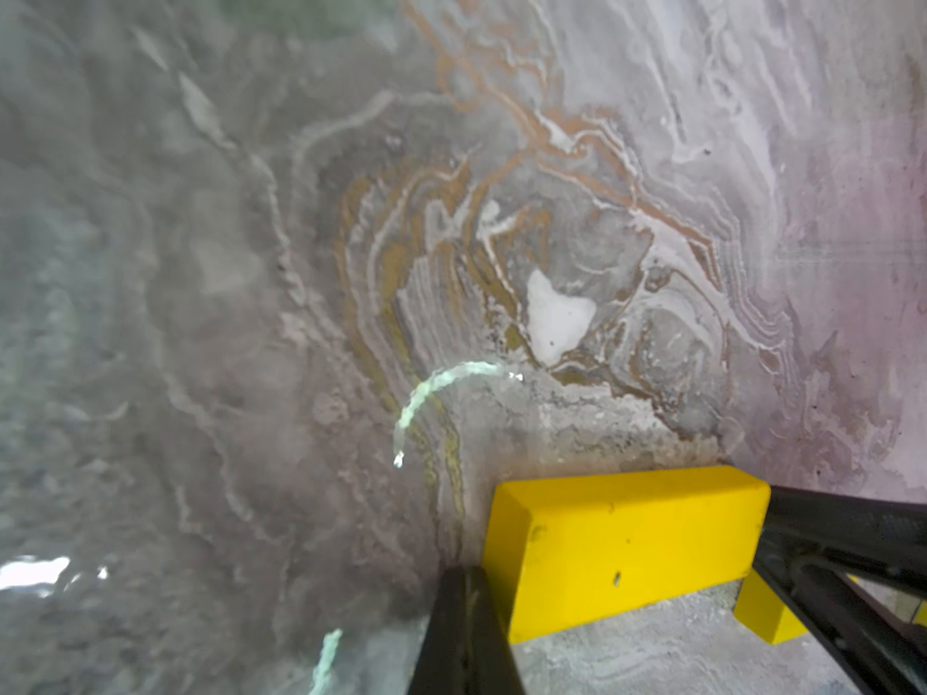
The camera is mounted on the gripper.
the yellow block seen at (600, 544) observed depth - 9 centimetres.
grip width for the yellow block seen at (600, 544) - 3 centimetres.
